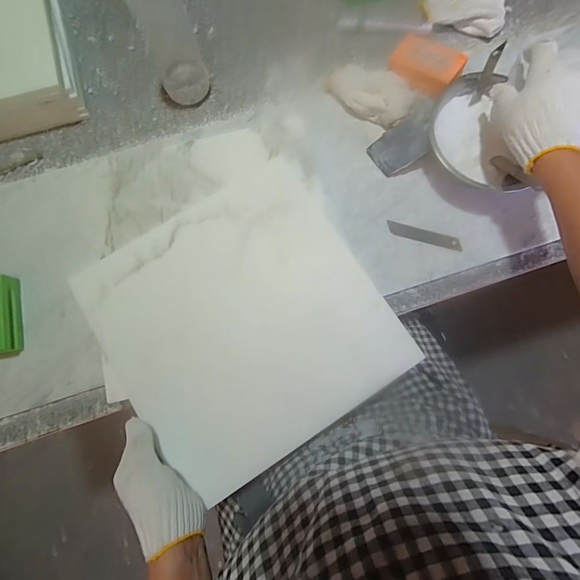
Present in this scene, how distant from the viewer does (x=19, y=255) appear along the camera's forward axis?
1.485ft

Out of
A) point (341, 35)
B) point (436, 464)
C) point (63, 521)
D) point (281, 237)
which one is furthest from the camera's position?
point (63, 521)

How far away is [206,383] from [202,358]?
0.028m

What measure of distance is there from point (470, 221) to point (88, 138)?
545 millimetres

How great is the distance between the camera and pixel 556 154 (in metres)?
0.344

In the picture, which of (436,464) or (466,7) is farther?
(466,7)

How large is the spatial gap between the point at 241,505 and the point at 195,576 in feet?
0.354

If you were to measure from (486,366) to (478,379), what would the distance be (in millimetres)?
60

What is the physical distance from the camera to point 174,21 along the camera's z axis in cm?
41.5

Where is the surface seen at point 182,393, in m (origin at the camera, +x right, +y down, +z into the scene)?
(-0.120, 0.115, 0.388)

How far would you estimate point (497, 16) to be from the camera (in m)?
0.520

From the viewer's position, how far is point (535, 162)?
35.7 centimetres

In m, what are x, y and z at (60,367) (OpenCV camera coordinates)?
(-0.276, 0.094, 0.418)

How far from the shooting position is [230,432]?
0.386 metres

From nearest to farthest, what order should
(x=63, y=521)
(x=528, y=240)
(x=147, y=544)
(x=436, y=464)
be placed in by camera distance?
(x=436, y=464) < (x=147, y=544) < (x=528, y=240) < (x=63, y=521)

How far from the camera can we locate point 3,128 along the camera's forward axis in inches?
18.87

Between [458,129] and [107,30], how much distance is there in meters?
0.544

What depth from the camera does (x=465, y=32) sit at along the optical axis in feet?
1.724

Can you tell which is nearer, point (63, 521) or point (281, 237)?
point (281, 237)

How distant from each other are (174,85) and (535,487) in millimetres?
582

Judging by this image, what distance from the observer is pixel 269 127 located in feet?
1.500

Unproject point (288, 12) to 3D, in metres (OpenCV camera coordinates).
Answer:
(-0.003, -0.427, 0.535)
